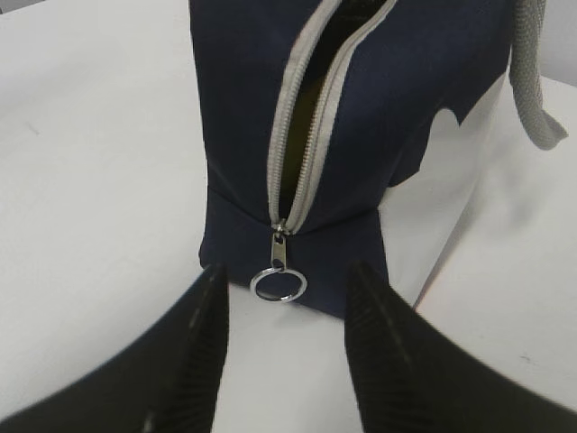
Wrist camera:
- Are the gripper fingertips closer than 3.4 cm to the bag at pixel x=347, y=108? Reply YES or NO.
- NO
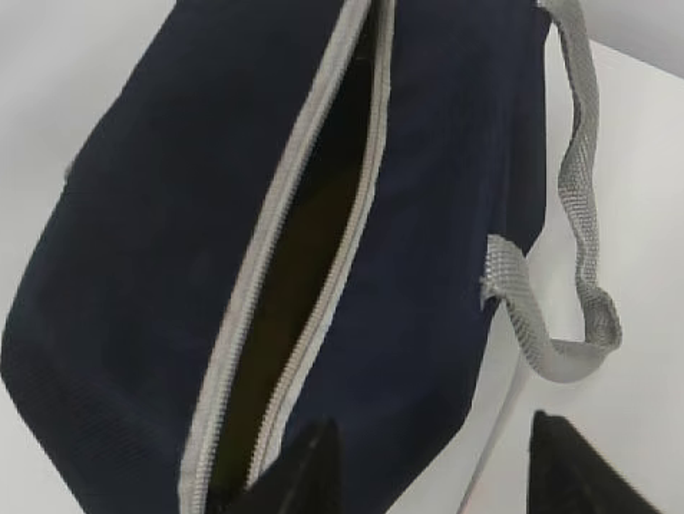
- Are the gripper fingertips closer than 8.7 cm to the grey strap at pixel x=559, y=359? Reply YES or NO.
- NO
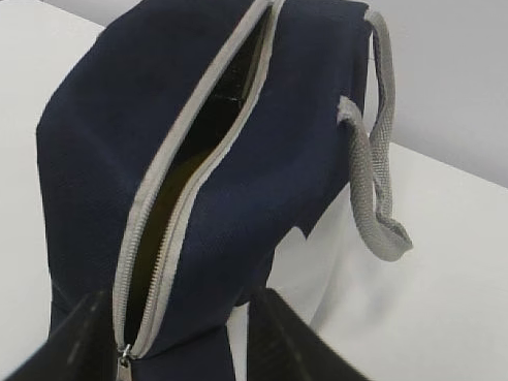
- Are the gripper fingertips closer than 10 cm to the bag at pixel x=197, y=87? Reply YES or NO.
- NO
